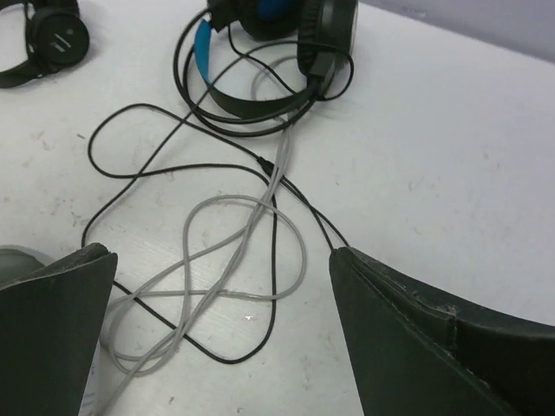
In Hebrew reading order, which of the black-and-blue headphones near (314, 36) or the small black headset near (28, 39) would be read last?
the small black headset
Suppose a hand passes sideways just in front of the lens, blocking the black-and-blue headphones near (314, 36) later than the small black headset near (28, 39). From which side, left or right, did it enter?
left
